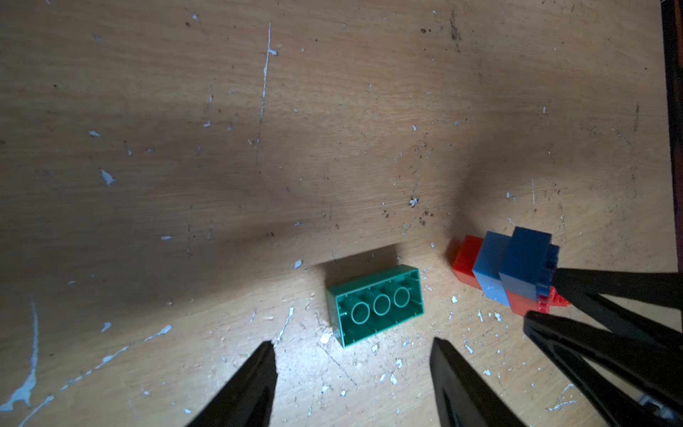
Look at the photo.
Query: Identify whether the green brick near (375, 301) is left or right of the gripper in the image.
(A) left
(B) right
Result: B
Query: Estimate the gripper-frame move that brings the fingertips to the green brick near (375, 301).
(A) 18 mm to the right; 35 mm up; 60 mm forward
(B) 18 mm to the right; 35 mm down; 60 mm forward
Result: B
